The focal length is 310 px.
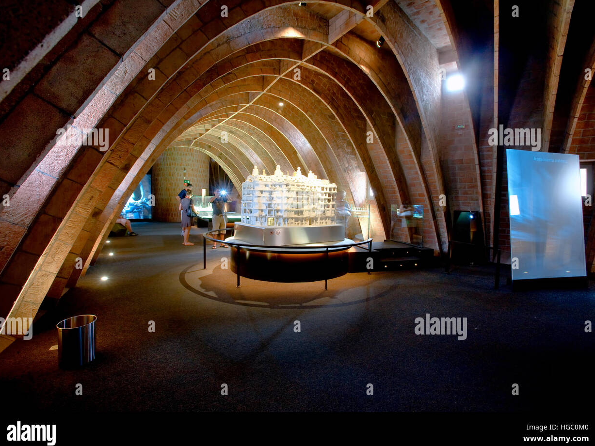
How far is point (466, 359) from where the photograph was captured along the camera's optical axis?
13.4 ft

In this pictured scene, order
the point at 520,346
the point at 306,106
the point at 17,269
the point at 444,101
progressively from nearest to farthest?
1. the point at 17,269
2. the point at 520,346
3. the point at 444,101
4. the point at 306,106

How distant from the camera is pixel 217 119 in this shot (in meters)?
17.2

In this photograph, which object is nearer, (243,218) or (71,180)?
(71,180)

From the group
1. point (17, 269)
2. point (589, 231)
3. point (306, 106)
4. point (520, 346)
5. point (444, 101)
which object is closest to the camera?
point (17, 269)

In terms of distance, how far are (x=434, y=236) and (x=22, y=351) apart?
11355 mm

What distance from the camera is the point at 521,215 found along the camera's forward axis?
7005 mm

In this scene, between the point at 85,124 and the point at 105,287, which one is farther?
the point at 105,287

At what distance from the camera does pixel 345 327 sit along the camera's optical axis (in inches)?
198

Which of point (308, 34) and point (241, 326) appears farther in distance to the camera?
point (308, 34)

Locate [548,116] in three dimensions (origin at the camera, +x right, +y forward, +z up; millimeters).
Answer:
(6803, 8453, 2885)

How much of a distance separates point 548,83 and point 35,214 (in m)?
11.1

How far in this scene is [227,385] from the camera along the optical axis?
3.36m

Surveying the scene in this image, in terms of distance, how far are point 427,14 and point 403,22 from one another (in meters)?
0.76

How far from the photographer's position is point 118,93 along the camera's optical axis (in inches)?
166

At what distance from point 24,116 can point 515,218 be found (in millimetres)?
8367

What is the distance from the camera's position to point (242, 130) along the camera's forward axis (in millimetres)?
19823

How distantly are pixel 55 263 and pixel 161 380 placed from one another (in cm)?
316

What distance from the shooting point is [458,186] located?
11.1 m

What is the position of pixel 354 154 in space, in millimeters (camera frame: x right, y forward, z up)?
(2591, 14268, 3117)

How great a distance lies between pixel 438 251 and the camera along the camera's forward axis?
1146 centimetres

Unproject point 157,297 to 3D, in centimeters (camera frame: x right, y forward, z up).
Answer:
(-290, 646, -154)

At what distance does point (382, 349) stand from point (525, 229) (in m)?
5.08
